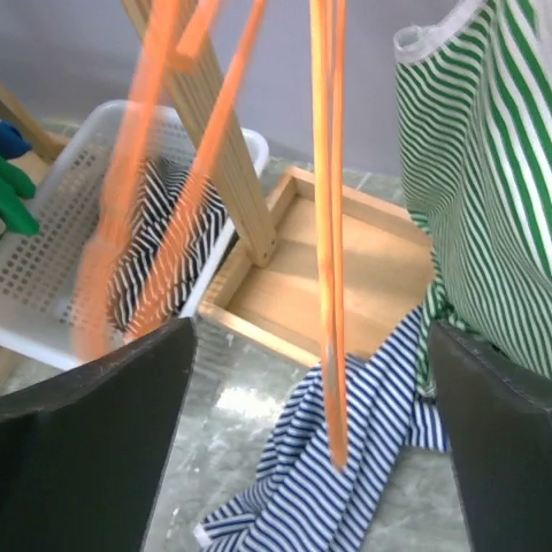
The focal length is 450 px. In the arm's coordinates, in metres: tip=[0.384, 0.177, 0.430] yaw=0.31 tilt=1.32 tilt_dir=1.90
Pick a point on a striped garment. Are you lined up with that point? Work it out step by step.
Striped garment: pixel (508, 186)
Spot straight below the gripper: (348, 435)
Gap right in the image ≈ 0.104 m
Gap up in the image ≈ 0.109 m
Image right, in the arm's axes = (cos(yaw), sin(yaw)) = (cos(0.31), sin(0.31)) = (0.952, 0.305)
Image up, in the arm's axes = (-sin(yaw), cos(yaw)) = (-0.305, 0.952)
Move = gap right × image right + gap up × image up = 0.104 × (0.952, 0.305) + 0.109 × (-0.305, 0.952) = (0.066, 0.135) m
Target = tip + move = (0.384, 0.177) + (0.066, 0.135) = (0.450, 0.312) m
Distance to move = √(0.066² + 0.135²) = 0.150 m
Lined up (within 0.02 m)? 0.150 ≥ 0.02, so no
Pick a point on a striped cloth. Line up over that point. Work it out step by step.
Striped cloth: pixel (299, 506)
Spot straight below the gripper: (348, 435)
Gap right in the image ≈ -0.052 m
Gap up in the image ≈ -0.066 m
Image right, in the arm's axes = (cos(yaw), sin(yaw)) = (cos(0.31), sin(0.31)) = (0.952, 0.305)
Image up, in the arm's axes = (-sin(yaw), cos(yaw)) = (-0.305, 0.952)
Move = gap right × image right + gap up × image up = -0.052 × (0.952, 0.305) + (-0.066) × (-0.305, 0.952) = (-0.029, -0.079) m
Target = tip + move = (0.384, 0.177) + (-0.029, -0.079) = (0.355, 0.098) m
Distance to move = √((-0.029)² + (-0.079)²) = 0.084 m
Lined up to begin with (within 0.02 m)? 0.084 ≥ 0.02, so no
